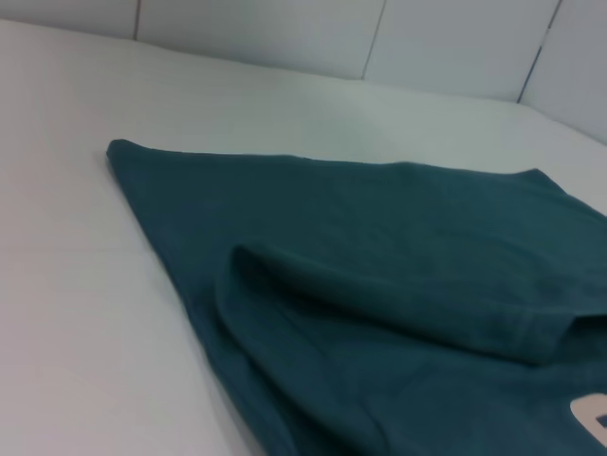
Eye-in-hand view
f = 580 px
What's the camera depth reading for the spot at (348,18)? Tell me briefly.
It's about 96.6 centimetres away.
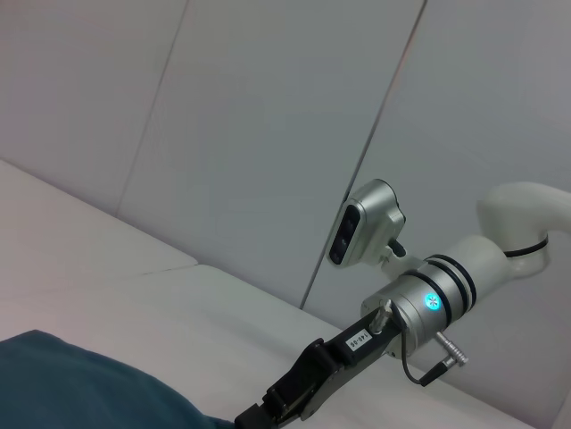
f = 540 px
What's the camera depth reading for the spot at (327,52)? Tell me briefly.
It's about 84.3 centimetres away.
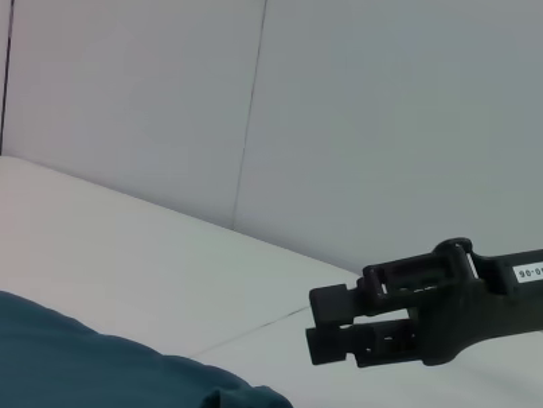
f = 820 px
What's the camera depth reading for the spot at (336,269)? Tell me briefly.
It's about 91.8 centimetres away.
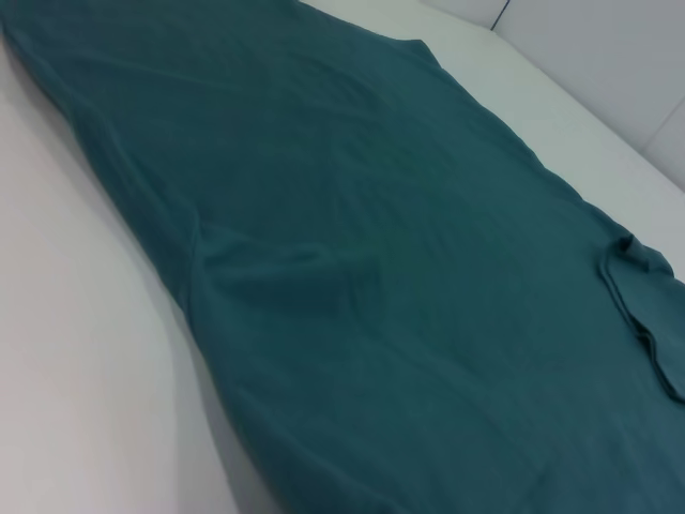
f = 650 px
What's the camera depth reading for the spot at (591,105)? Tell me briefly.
It's about 106.1 centimetres away.
